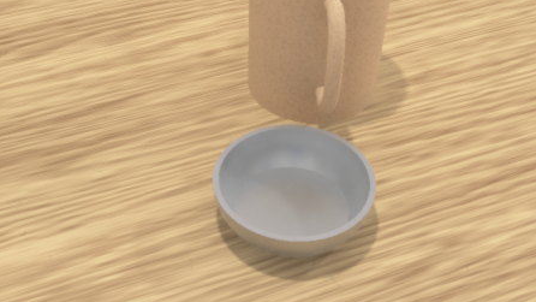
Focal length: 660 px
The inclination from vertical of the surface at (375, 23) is 1 degree.
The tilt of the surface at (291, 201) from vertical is 90 degrees.
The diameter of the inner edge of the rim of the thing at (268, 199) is 8.7 centimeters.
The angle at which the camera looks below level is 43 degrees.
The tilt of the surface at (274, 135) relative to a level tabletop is 81 degrees.
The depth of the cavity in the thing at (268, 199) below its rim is 2.5 centimeters.
